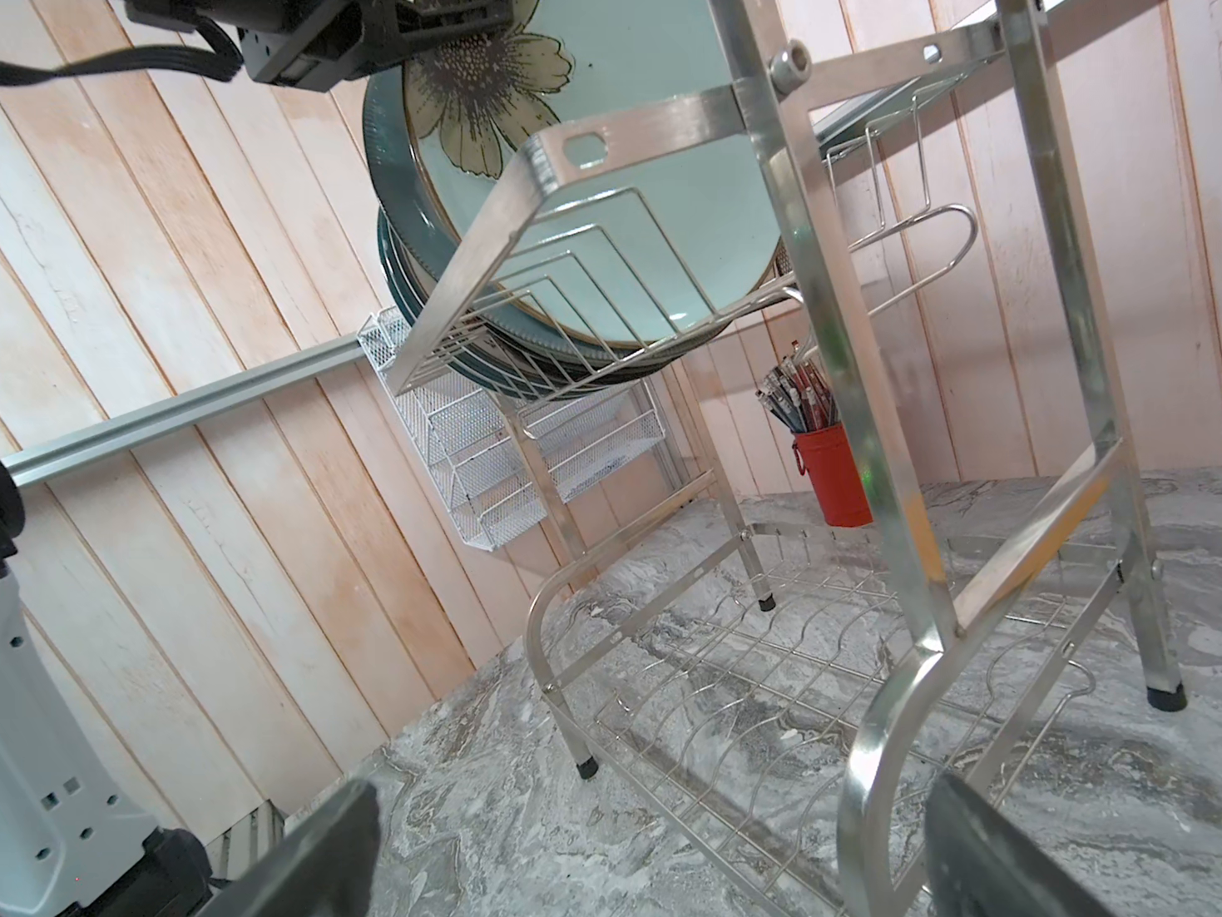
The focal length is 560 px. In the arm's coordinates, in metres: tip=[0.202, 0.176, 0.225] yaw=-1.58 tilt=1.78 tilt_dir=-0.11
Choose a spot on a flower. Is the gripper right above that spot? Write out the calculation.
Flower: pixel (474, 85)
Spot straight below the gripper: below the image
Offset right in the image ≈ 0.004 m
Offset up in the image ≈ 0.222 m
Image right, in the arm's axes = (cos(yaw), sin(yaw)) = (cos(-1.58), sin(-1.58)) = (-0.009, -1.000)
Image up, in the arm's axes = (-sin(yaw), cos(yaw)) = (1.000, -0.009)
Move = offset right · image right + offset up · image up = 0.004 · (-0.009, -1.000) + 0.222 · (1.000, -0.009) = (0.222, -0.006) m
Target = tip + move = (0.202, 0.176) + (0.222, -0.006) = (0.424, 0.170) m
Length of the move = √(0.222² + (-0.006)²) = 0.222 m
Lined up (within 0.02 m)? 0.222 ≥ 0.02, so no
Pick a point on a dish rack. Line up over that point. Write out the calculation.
Dish rack: pixel (846, 663)
Spot straight below the gripper: below the image
Offset right in the image ≈ 0.083 m
Offset up in the image ≈ 0.319 m
Image right, in the arm's axes = (cos(yaw), sin(yaw)) = (cos(-1.58), sin(-1.58)) = (-0.009, -1.000)
Image up, in the arm's axes = (-sin(yaw), cos(yaw)) = (1.000, -0.009)
Move = offset right · image right + offset up · image up = 0.083 · (-0.009, -1.000) + 0.319 · (1.000, -0.009) = (0.318, -0.086) m
Target = tip + move = (0.202, 0.176) + (0.318, -0.086) = (0.520, 0.090) m
Length of the move = √(0.318² + (-0.086)²) = 0.329 m
Lined up before moving (within 0.02 m)? 0.329 ≥ 0.02, so no
